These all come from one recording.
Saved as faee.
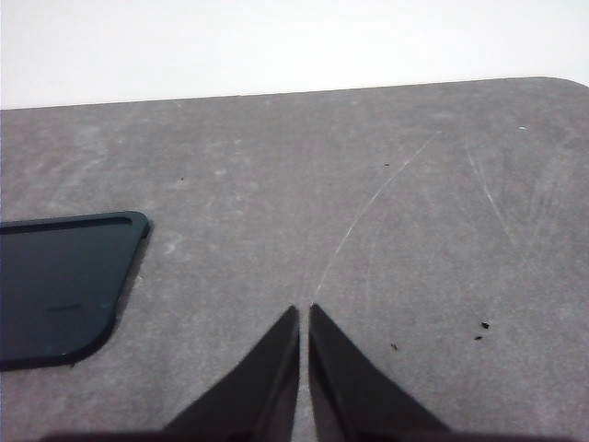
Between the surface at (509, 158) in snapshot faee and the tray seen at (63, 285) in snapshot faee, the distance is 44.9 centimeters.
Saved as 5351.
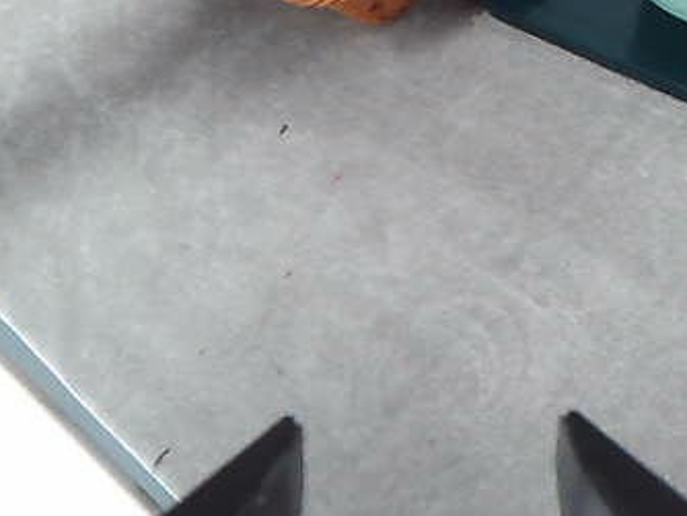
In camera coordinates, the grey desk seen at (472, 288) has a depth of 37.1 centimeters.
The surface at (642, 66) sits 37.6 centimeters from the camera.
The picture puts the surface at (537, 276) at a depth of 36.1 centimeters.
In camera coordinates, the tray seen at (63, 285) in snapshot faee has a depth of 30.7 centimeters.
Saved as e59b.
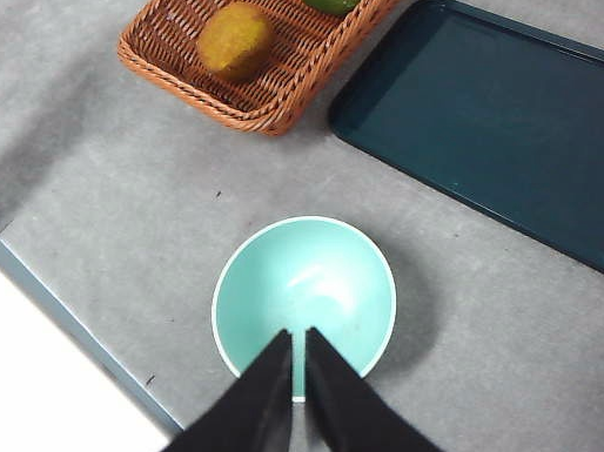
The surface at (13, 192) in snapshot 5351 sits 50.3 centimeters from the camera.
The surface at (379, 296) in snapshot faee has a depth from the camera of 29.2 centimeters.
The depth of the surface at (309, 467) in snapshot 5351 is 36.9 centimeters.
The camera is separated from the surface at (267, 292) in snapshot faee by 30.0 centimeters.
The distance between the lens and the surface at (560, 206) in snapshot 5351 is 37.0 centimeters.
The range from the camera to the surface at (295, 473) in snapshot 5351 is 11.5 centimeters.
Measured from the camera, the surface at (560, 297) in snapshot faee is 28.4 centimeters away.
